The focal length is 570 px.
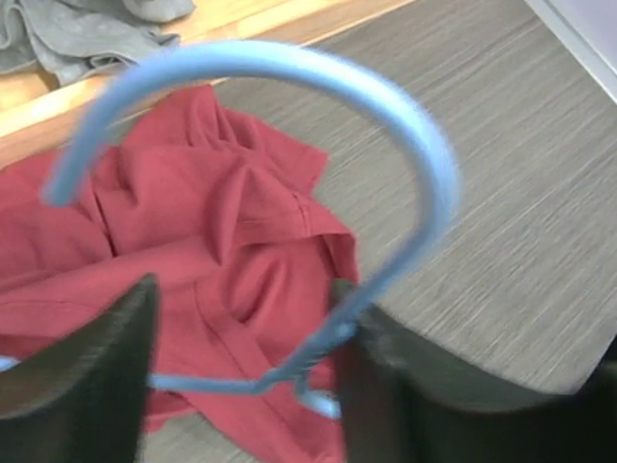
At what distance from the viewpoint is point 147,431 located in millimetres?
363

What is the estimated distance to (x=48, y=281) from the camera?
0.33 m

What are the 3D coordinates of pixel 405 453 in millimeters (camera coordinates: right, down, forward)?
(13, 31, 80)

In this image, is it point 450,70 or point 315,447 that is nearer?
point 315,447

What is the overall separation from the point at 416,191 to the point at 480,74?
0.494ft

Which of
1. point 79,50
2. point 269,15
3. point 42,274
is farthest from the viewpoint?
point 269,15

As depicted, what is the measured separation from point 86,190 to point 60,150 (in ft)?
0.20

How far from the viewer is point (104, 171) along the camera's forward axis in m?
0.38

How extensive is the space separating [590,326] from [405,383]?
0.47 meters

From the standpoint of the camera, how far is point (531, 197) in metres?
0.52

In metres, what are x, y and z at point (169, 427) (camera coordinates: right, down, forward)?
(-0.092, 0.129, 0.370)

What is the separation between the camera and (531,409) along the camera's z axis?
0.05 m

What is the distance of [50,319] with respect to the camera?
0.32 metres

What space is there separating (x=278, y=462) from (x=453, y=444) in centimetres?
33.7

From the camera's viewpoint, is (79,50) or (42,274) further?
(79,50)

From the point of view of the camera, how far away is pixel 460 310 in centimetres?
46.3

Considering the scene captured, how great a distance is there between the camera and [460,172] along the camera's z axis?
1.662 feet
